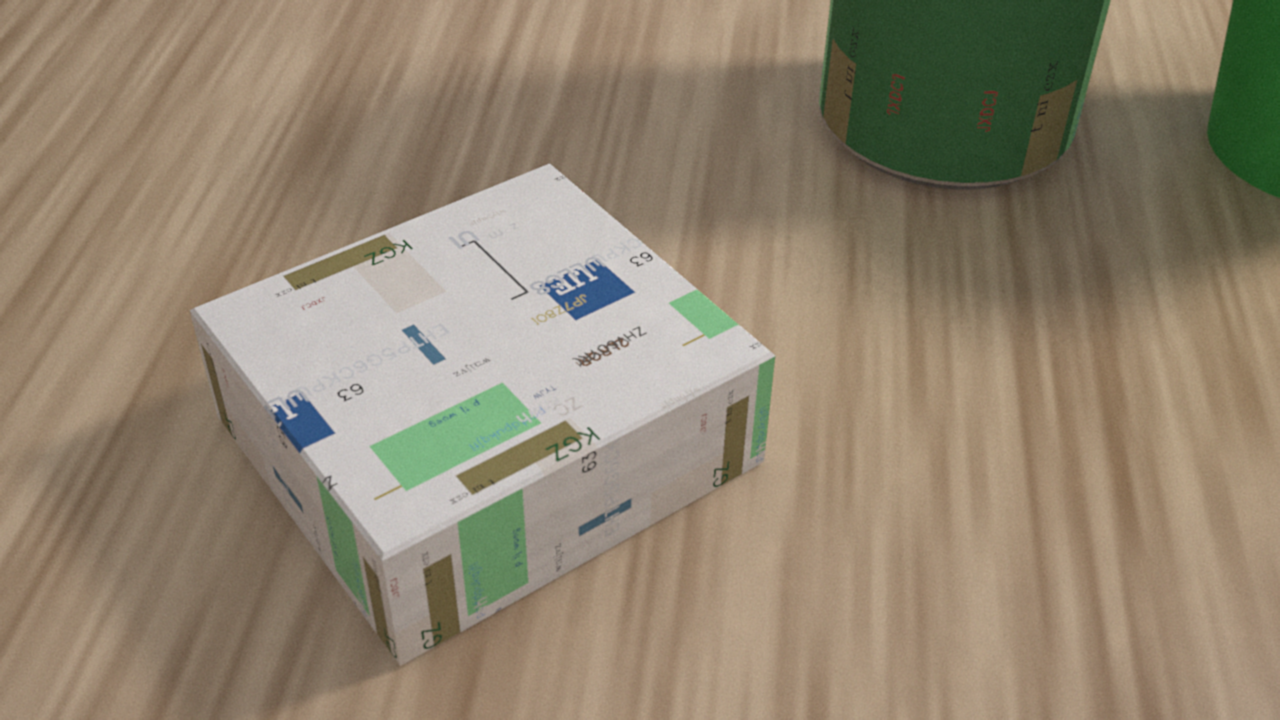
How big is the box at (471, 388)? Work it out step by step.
True size ≈ 8.7 cm
Edge pixels: (278, 497), (677, 273)
Size in the image = sqrt((677 - 278)^2 + (497 - 273)^2) = 458 px
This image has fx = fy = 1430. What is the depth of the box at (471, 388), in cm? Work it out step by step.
Depth = focal length * true size / size in the image = 1430 * 8.7 / 458 = 27.2 cm
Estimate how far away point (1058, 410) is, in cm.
29.8
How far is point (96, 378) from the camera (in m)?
0.301
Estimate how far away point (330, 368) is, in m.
0.260
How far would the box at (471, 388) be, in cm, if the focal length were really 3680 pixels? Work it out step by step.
Depth = focal length * true size / size in the image = 3680 * 8.7 / 458 = 69.9 cm
